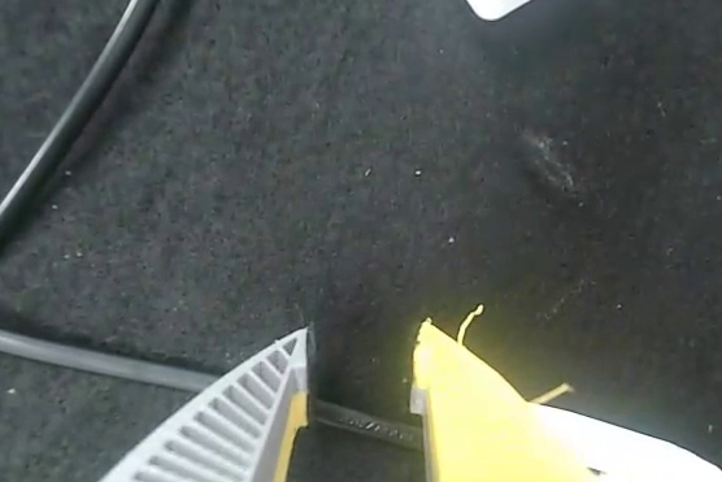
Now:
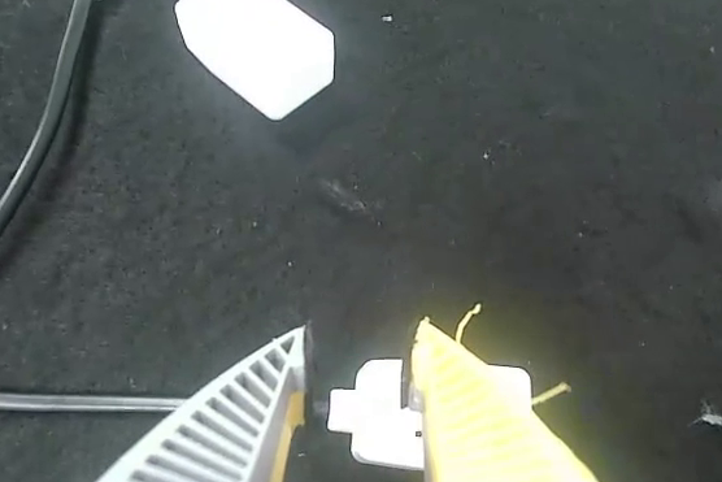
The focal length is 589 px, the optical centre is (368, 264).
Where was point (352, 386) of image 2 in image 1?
hidden
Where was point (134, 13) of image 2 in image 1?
out of view
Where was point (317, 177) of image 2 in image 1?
[516, 117]
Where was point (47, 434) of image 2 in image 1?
[120, 404]
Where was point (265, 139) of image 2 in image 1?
[461, 42]
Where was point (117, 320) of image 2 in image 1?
[221, 274]
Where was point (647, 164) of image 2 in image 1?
out of view
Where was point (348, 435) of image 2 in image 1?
hidden
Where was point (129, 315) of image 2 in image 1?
[236, 270]
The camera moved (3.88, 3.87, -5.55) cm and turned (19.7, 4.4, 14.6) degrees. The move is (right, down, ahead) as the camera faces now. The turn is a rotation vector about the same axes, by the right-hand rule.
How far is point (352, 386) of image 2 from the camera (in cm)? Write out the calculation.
Match in image 1: hidden, so can't triangulate
Depth by eye ≈ 18.1 cm
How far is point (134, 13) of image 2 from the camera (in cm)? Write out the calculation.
Match in image 1: out of view, so can't triangulate
Depth by eye ≈ 21.7 cm
